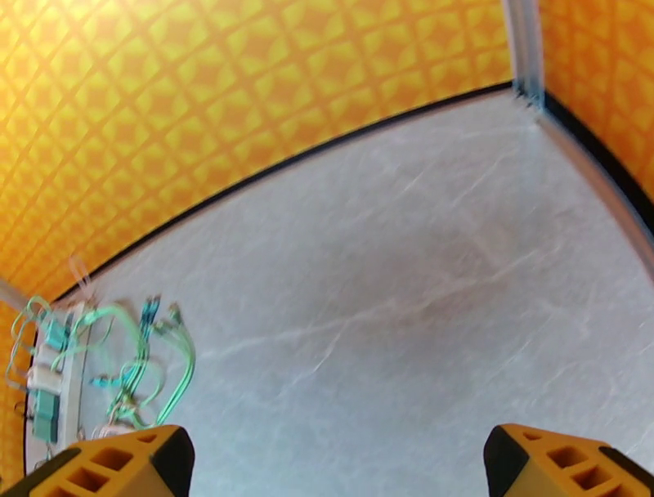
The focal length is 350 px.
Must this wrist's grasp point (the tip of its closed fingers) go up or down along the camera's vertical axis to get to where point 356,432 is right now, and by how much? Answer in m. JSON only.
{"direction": "down", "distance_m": 0.084}

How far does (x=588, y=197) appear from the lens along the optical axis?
0.276 meters

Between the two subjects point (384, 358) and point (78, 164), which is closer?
point (384, 358)

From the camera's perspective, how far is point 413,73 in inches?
15.99

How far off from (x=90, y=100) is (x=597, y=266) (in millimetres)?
633

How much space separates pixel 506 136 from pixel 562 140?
75mm

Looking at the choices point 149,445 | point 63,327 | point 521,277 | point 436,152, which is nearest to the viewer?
point 149,445

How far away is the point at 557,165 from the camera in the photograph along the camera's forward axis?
0.309 meters

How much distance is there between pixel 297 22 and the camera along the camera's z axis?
1.085 feet

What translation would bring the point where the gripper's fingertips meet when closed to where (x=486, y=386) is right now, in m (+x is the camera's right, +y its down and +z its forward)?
(0.112, 0.043, 0.147)

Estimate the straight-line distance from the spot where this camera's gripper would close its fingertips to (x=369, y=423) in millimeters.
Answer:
184

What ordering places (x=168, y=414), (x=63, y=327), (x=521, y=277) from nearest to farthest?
(x=521, y=277), (x=168, y=414), (x=63, y=327)

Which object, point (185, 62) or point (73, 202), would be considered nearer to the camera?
point (185, 62)

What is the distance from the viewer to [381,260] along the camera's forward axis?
33.2 centimetres

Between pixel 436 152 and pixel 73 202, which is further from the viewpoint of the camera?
pixel 73 202

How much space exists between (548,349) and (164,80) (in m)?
0.514

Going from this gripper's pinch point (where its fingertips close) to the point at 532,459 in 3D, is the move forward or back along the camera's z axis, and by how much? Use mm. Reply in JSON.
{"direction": "back", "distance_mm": 26}

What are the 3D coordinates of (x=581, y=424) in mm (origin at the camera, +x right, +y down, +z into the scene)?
(185, 119, 188)

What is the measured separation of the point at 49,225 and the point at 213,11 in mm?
494

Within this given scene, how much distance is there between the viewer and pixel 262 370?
1.037 ft

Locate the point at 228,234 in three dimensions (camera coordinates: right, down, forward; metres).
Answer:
(-0.145, -0.044, 0.439)

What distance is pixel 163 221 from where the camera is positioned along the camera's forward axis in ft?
1.748

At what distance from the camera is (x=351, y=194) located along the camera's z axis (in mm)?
393

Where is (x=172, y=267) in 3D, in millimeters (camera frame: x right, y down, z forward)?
(-238, 0, 452)

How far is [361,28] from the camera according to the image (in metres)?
0.348

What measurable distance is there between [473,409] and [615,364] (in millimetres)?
129

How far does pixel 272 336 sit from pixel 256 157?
0.909 feet
